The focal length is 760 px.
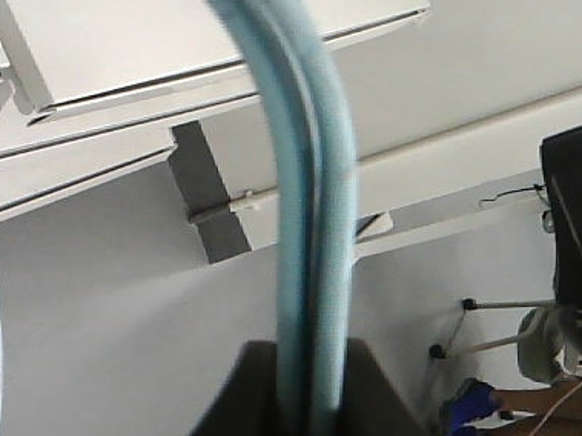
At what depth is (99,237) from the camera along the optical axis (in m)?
1.397

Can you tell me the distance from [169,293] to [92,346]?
0.232 metres

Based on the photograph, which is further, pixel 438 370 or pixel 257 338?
pixel 438 370

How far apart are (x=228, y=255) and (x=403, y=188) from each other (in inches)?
16.57

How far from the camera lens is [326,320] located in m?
0.092

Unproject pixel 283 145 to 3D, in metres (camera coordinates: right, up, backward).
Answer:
(-0.001, 0.009, -0.088)

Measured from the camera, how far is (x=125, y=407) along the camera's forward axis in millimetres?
1341

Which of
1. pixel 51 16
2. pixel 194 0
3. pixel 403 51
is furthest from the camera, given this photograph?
pixel 403 51

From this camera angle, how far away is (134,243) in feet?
4.813

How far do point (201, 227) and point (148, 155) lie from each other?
1.060 ft

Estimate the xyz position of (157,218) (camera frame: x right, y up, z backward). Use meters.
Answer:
(-0.272, -0.001, -1.543)

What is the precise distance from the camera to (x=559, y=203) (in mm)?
348

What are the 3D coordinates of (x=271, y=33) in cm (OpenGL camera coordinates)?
(-0.2, 2.0, -8.3)

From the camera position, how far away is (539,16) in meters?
1.166

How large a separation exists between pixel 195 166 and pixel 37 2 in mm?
1049

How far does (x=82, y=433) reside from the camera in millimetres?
1252

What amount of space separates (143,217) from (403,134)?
0.546 m

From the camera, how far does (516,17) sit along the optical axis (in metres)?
1.181

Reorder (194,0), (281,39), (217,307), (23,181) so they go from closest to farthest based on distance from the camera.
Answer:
(281,39)
(194,0)
(23,181)
(217,307)

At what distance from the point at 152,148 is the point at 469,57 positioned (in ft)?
1.796

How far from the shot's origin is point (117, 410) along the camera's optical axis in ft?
4.348

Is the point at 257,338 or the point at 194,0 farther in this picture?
the point at 257,338

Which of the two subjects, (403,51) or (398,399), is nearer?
(398,399)
